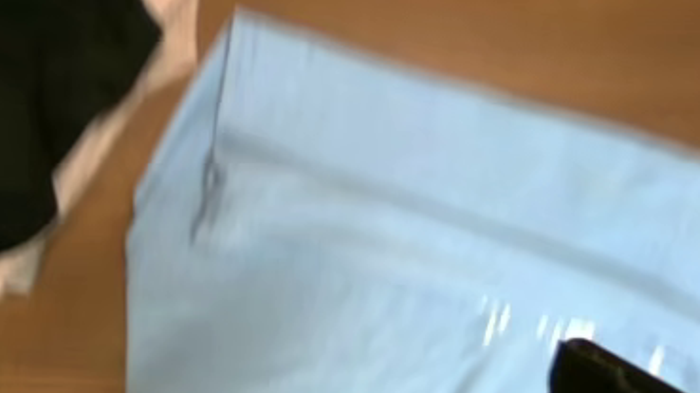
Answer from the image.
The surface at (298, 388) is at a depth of 440 millimetres.
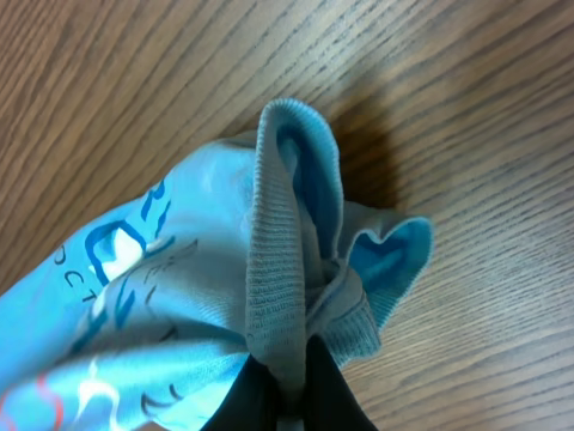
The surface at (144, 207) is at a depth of 231 millimetres.
